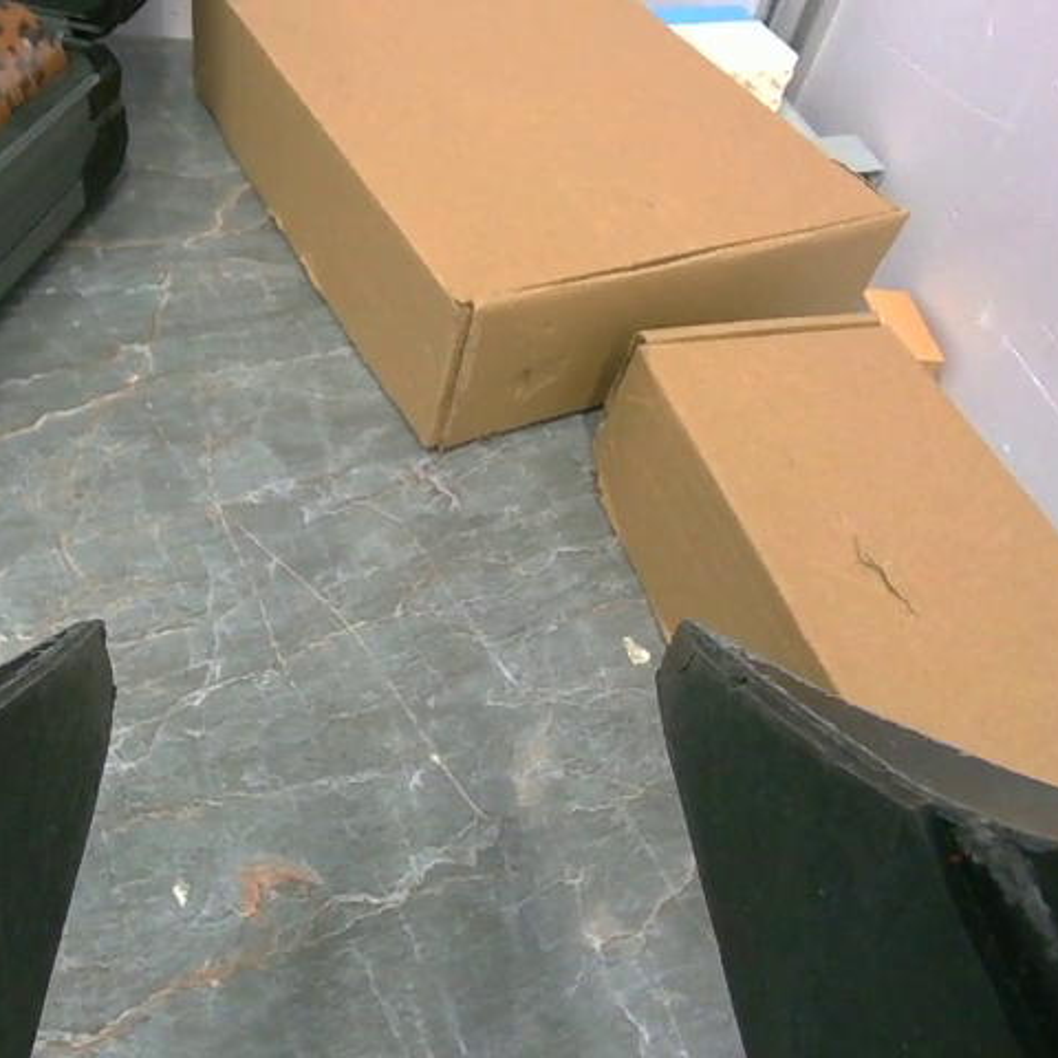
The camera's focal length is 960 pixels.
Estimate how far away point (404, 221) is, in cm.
30.0
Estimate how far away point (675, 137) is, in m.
0.351
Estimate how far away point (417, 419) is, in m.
0.323
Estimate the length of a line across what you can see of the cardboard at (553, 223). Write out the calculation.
Physical size ≈ 23.0 cm
Edge pixels: (278, 223), (900, 223)
Size in pixels = 900 - 278 = 622 px
